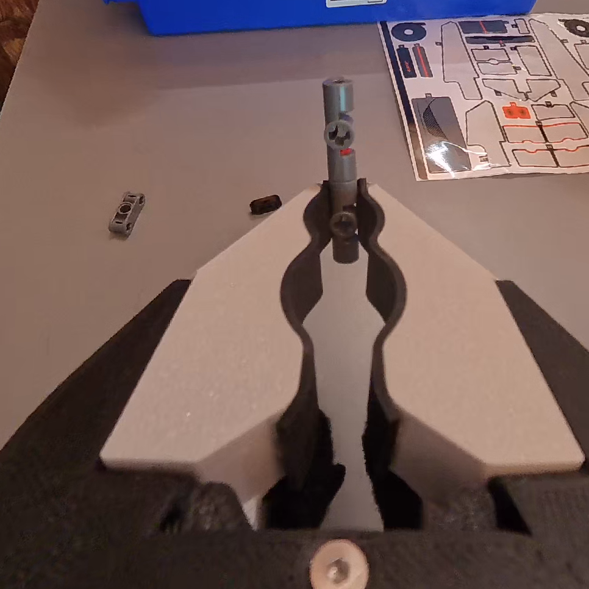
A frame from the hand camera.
**Question:** Say how much deeper the spot at column 417, row 64 sits than the spot at column 396, row 433. Answer in cm. Number only.
**Answer:** 22

**Question:** Tell me the distance from the camera to the spot at column 108, row 226. Answer in cm. Number only.
**Answer:** 24

**Question:** Compare the depth of the spot at column 324, row 341 and the spot at column 107, row 166; which is closer to the camera?
**Answer:** spot at column 324, row 341

**Question:** depth from camera for the spot at column 338, row 120
Answer in cm. Number only.
**Answer:** 12

**Question:** What is the distance between the camera and the spot at column 302, row 282, in cm? Number only.
**Answer:** 10

